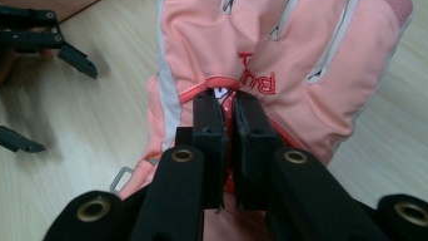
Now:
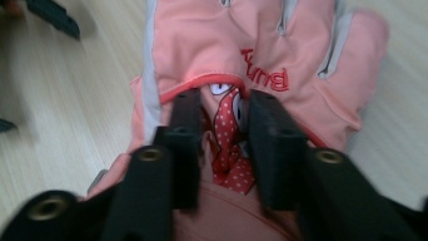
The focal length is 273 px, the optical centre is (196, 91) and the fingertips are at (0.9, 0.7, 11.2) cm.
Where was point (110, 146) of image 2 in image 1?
[125, 160]
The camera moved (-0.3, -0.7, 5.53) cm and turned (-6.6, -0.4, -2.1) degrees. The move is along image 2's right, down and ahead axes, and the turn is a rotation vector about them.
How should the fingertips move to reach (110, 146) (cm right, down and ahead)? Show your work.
In image 1: (125, 160)
Lens distortion: small
Corrected for the turn = (125, 160) rotated by (6.6, 0.4, 2.1) degrees = (127, 125)
Parallax in y = 125 - 146 = -21 px
Pixels from centre = 125 - 91 = 34 px
Depth = (focal length · move down - pixels from centre · move ahead) / parallax = (273 · (-0.7) - 34 · 5.53) / (-21) = (-191.1 - 188.02) / (-21) = -379.12 / (-21) = 18.1 cm
Right of the camera = (x - centre x) · depth / focal length = (110 - 196) · 18.1 / 273 = -5.7 cm
Down from the camera = (y - centre y) · depth / focal length = (146 - 91) · 18.1 / 273 = 3.6 cm
Offset = (right, down, depth) - fingertips = (-5.7, 3.6, 18.1) - (0.9, 0.7, 11.2) = (-6.6, 2.9, 6.9) cm
Would closing now pinch that exact spot? no
